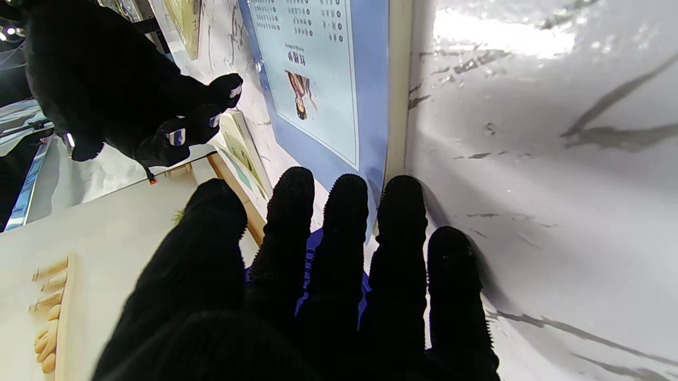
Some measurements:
depth to pixel column 621, row 30 (metres) = 0.05
point-to-point distance pixel column 621, row 30–pixel column 501, row 265 (metres) = 0.08
farther from camera (pixel column 52, row 143 vs pixel column 594, row 234) = pixel column 52, row 143
viewer distance to pixel column 501, row 265 (metres) = 0.11
depth at pixel column 475, row 121 (metres) = 0.09
pixel column 594, row 234 → pixel column 435, row 114 length (metres) = 0.06
pixel column 435, row 114 depth (metres) = 0.10
